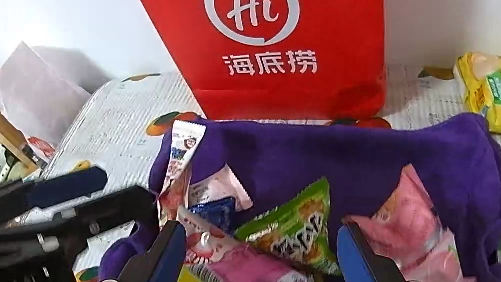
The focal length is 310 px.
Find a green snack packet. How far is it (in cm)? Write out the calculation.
Location: (293, 231)
Edges: (236, 238), (326, 226)
Size in pixels = √((326 - 236)² + (238 - 226)²) = 91 px
Real size ≈ 6.5 cm
Distance from the camera = focal length · real size / size in pixels = 310 · 6.5 / 91 = 22.1 cm
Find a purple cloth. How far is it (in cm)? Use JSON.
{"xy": [456, 158], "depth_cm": 25.2}
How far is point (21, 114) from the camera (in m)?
0.451
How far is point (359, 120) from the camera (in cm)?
34.3
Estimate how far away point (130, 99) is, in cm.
48.3
